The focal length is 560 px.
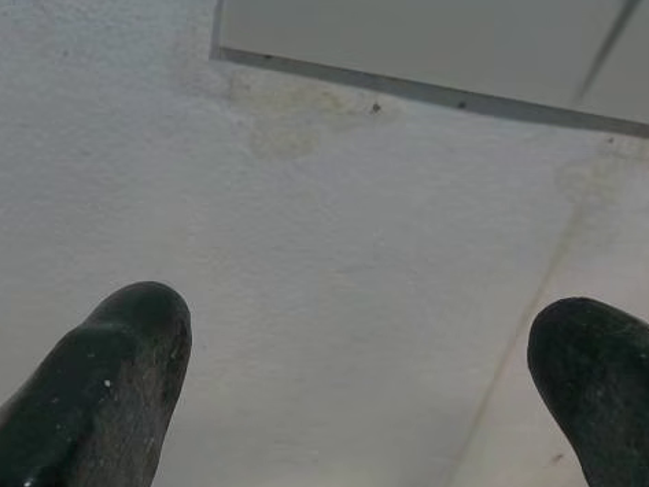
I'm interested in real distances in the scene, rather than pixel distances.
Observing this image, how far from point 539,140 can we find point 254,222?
19.5 centimetres

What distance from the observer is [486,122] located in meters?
0.35

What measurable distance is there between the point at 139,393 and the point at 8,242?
292mm

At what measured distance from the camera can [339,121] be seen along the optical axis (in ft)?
1.07

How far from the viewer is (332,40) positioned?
299 mm

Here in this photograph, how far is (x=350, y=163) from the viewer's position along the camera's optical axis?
0.34 m

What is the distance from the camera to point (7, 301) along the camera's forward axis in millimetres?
341

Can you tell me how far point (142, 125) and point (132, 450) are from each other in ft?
0.84

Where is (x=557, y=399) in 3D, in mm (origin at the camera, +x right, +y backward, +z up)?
(40, -94, -27)

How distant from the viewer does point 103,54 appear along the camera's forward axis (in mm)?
278

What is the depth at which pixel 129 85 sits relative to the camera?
0.949 ft

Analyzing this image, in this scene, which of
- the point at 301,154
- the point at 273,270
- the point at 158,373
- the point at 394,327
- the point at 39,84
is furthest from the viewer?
the point at 394,327

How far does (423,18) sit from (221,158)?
135 mm

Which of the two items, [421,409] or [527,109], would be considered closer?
[527,109]

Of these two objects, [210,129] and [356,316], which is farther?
[356,316]

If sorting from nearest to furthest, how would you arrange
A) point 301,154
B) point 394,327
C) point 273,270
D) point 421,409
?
point 301,154
point 273,270
point 394,327
point 421,409

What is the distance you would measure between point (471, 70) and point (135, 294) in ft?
0.93

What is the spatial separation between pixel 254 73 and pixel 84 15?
0.09 meters

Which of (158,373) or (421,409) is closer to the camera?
(158,373)

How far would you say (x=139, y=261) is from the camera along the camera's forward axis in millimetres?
347

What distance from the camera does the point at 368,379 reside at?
1.511 feet

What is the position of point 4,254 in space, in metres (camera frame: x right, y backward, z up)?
(-0.187, -0.324, -0.007)

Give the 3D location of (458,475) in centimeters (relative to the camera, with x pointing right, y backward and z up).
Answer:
(14.2, -57.8, -24.6)
